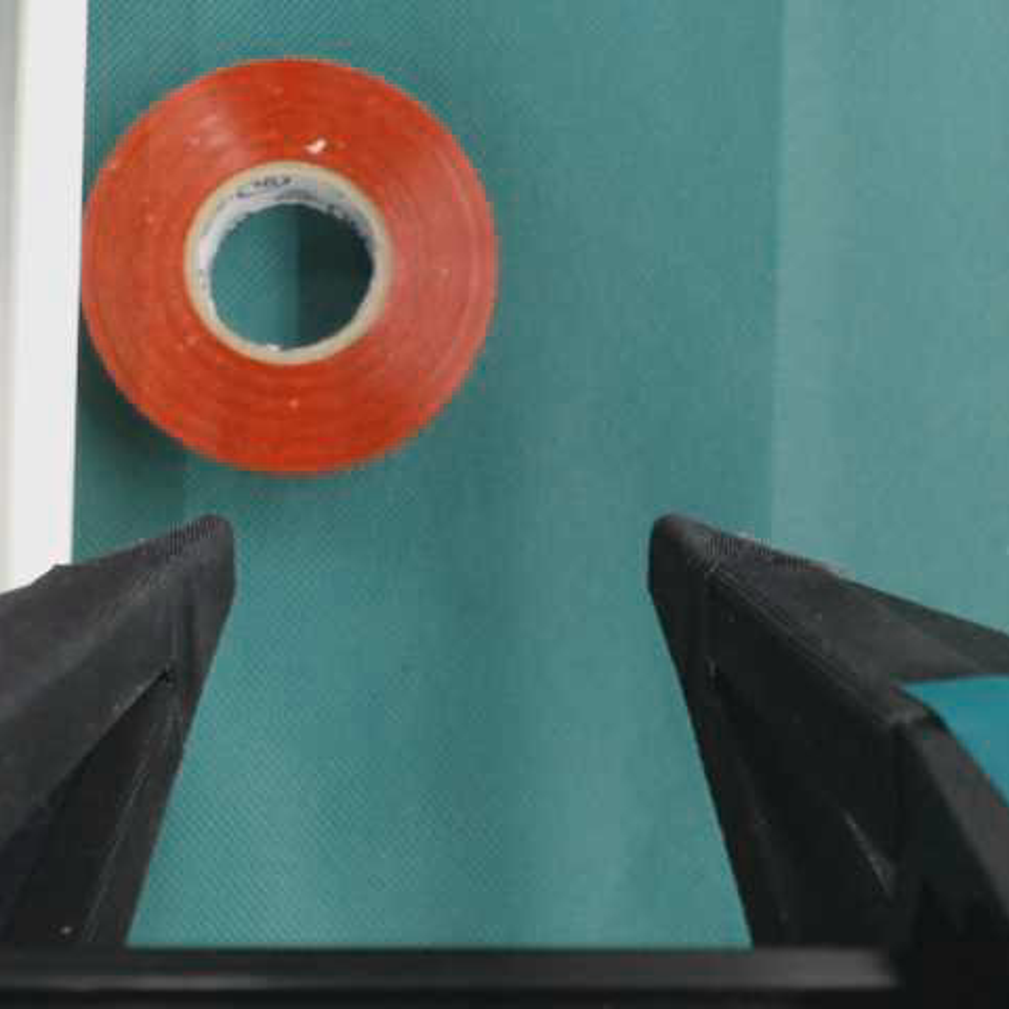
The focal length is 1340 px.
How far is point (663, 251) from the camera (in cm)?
26.0
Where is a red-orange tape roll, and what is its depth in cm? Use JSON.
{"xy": [253, 137], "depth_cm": 23.9}
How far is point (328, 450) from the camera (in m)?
0.237
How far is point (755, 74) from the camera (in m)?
0.263
